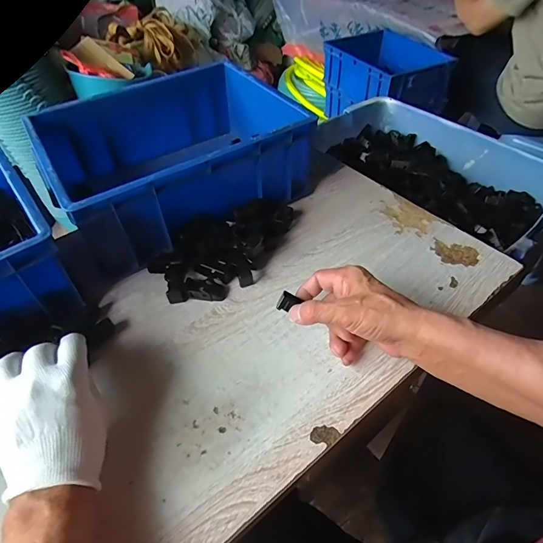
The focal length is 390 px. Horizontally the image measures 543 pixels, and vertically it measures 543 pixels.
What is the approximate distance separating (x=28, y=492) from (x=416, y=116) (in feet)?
3.136

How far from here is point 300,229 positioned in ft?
1.834

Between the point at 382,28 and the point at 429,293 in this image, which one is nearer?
the point at 429,293

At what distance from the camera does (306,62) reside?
1779 millimetres

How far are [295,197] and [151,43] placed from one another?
1.564 metres

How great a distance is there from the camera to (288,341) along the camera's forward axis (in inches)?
17.22

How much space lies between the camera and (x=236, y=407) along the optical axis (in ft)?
1.272

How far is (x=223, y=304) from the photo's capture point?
473mm

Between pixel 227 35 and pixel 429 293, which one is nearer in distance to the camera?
pixel 429 293

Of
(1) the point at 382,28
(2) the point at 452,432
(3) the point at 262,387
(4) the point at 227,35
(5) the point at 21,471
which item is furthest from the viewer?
(4) the point at 227,35

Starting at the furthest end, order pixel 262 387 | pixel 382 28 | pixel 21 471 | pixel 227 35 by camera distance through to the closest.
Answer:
pixel 227 35
pixel 382 28
pixel 262 387
pixel 21 471

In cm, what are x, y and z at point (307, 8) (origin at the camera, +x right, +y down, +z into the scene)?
(13.7, -100.0, 146.4)

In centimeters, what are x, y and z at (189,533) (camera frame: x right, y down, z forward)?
(-6.7, 21.5, 31.7)

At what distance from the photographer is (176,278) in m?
0.477

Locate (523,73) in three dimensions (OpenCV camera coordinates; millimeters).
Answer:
(716, -562, 1093)

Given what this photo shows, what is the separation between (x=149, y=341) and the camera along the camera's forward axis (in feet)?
1.447

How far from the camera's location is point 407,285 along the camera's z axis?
47.8 centimetres

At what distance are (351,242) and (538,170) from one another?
476 mm

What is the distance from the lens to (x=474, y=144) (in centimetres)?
81.2

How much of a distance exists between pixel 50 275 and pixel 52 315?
50mm

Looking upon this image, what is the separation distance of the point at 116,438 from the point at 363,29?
143.3cm

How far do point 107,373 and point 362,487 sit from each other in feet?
2.834
